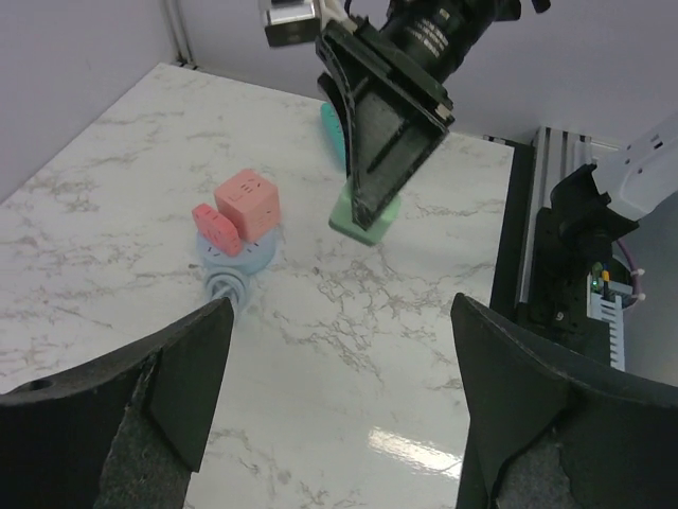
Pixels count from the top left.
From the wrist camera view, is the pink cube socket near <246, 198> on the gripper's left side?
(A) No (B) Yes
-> (B) Yes
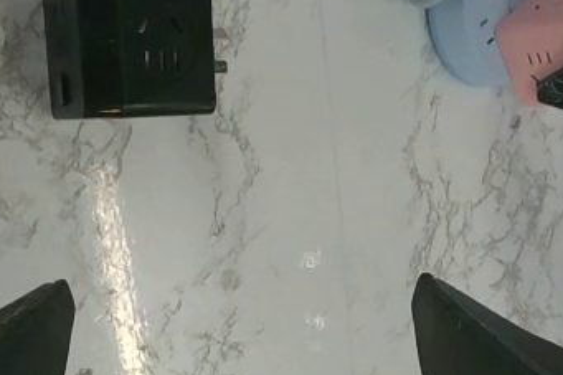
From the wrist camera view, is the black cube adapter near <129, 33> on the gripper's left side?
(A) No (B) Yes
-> (B) Yes
